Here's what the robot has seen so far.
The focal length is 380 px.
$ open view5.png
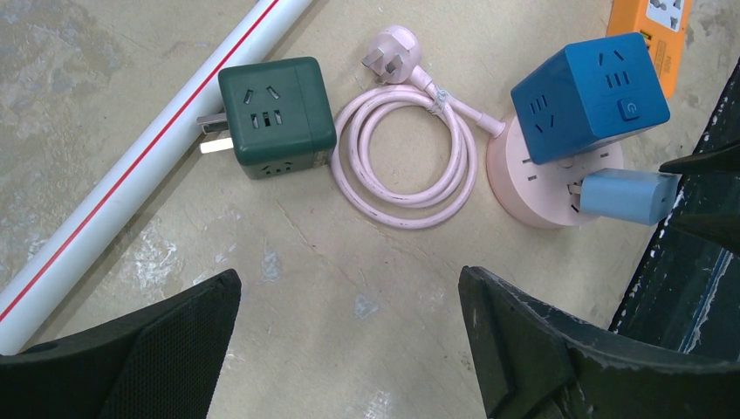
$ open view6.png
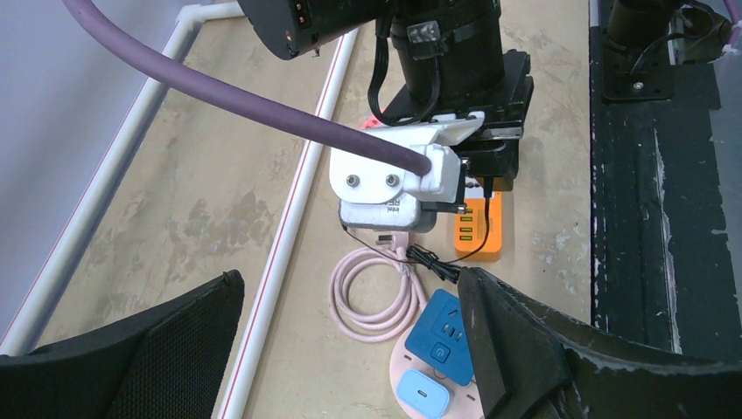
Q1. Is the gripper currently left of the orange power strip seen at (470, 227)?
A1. Yes

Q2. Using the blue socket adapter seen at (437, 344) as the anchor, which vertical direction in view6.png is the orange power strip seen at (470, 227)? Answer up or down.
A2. Up

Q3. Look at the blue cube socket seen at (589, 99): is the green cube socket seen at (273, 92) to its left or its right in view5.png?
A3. Left

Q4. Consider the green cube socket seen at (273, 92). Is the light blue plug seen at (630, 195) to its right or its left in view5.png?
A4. Right

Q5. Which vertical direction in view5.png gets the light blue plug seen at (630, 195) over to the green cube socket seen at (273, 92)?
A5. Up

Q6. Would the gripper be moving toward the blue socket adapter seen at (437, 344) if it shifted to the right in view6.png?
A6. Yes

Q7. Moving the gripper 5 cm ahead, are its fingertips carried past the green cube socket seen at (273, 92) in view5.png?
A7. No

